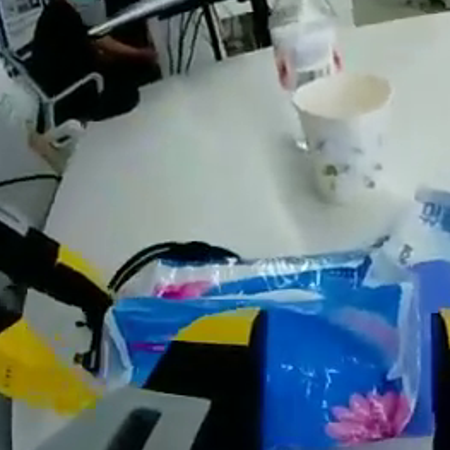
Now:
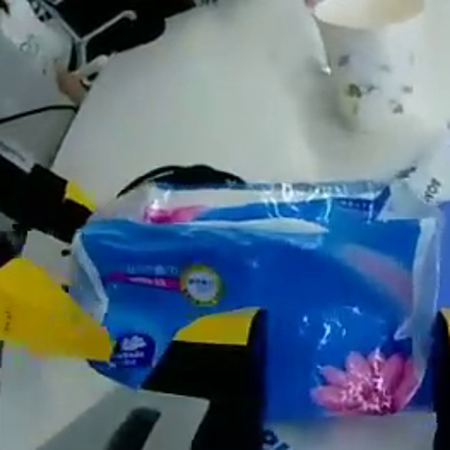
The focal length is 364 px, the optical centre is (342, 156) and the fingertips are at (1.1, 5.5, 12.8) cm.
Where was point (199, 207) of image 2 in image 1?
[204, 283]
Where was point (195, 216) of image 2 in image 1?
[203, 291]
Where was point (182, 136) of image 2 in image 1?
[169, 208]
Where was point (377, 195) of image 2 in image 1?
[359, 264]
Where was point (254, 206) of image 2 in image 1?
[253, 279]
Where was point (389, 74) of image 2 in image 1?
[362, 155]
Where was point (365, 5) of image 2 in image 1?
[337, 93]
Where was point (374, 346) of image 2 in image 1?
[371, 387]
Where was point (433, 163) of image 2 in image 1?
[404, 231]
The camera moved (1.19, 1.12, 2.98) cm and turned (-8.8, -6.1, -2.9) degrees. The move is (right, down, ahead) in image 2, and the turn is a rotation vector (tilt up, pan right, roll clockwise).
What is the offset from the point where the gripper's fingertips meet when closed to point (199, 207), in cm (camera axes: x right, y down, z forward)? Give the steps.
Match in image 1: (204, 283)
Lens distortion: too large to triangulate
Depth by eye ≈ 16.0 cm
Right of the camera ≈ -6.7 cm
Down from the camera ≈ 2.4 cm
Offset = (right, down, depth) - fingertips = (-6.7, 2.4, 16.0) - (1.1, 5.5, 12.8) = (-7.8, -3.1, 3.2) cm
Between the fingers? no
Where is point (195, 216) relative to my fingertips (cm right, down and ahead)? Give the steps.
Match in image 1: (203, 291)
Lens distortion: too large to triangulate
Depth by eye ≈ 15.4 cm
Right of the camera ≈ -6.7 cm
Down from the camera ≈ 2.7 cm
Offset = (right, down, depth) - fingertips = (-6.7, 2.7, 15.4) - (1.1, 5.5, 12.8) = (-7.8, -2.8, 2.6) cm
Between the fingers? no
